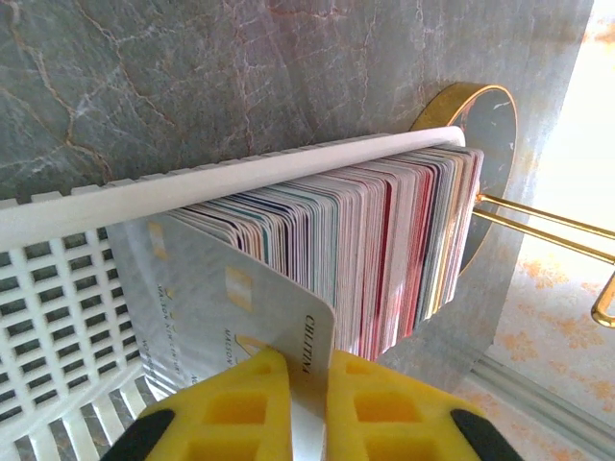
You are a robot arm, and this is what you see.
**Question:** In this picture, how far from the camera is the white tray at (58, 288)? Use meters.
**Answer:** 0.114 meters

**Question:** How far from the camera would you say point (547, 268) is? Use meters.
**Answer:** 0.508 meters

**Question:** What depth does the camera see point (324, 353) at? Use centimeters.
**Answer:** 7.6 centimeters

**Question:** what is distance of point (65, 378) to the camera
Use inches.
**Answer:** 4.9 inches

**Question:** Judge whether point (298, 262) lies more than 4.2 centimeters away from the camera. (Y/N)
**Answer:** Y

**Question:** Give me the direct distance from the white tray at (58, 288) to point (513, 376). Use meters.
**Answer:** 0.664 meters

